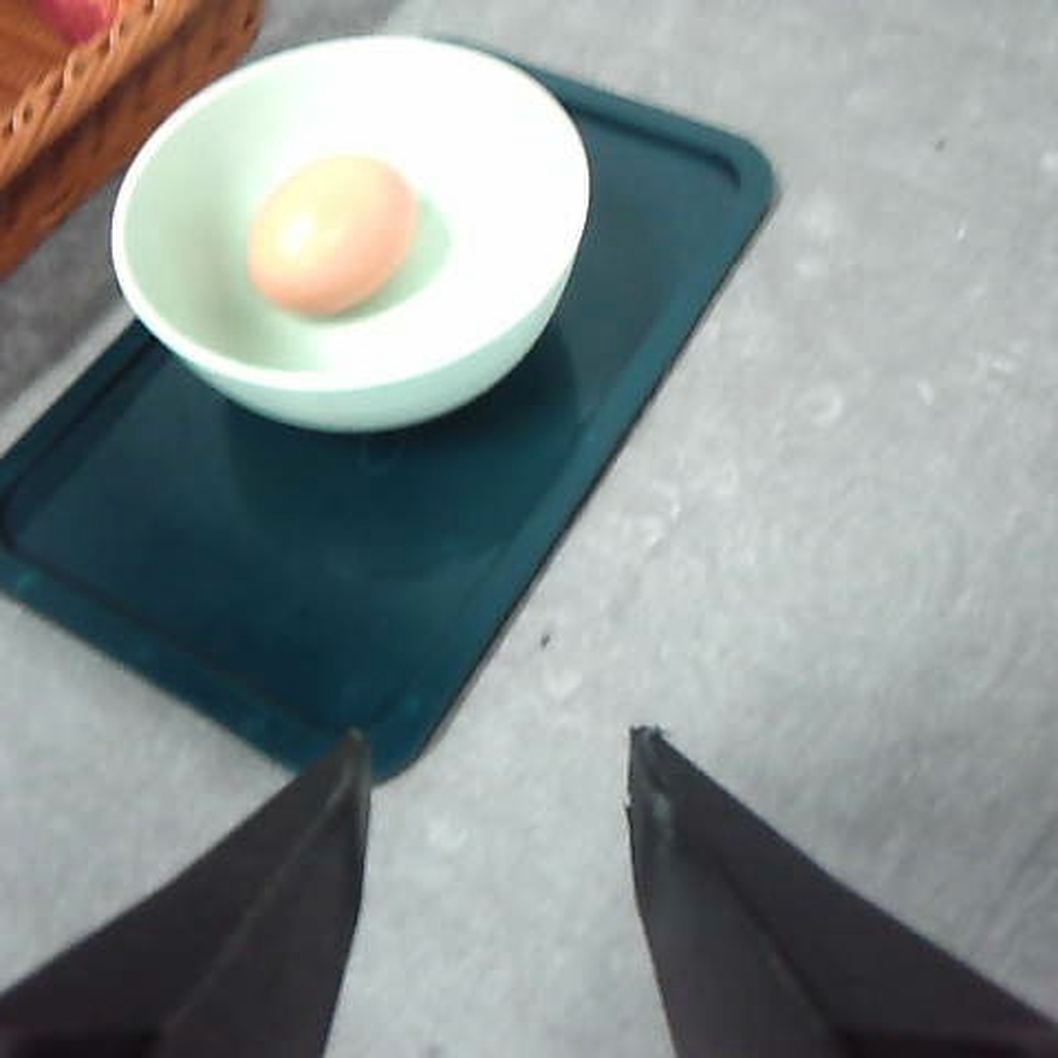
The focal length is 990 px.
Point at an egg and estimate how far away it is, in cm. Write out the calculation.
Location: (331, 232)
Opposite edges: (269, 297), (395, 170)
Size in pixels = sqrt((395 - 269)**2 + (297 - 170)**2) = 179 px
Physical size ~ 5.6 cm
Depth = focal length * physical size / size in pixels = 990 * 5.6 / 179 = 31.0 cm
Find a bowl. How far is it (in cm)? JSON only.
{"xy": [488, 153], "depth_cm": 31.4}
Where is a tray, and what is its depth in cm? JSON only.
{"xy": [316, 585], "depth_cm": 29.0}
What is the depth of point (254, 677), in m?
0.277
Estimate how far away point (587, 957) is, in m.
0.242
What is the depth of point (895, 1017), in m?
0.068
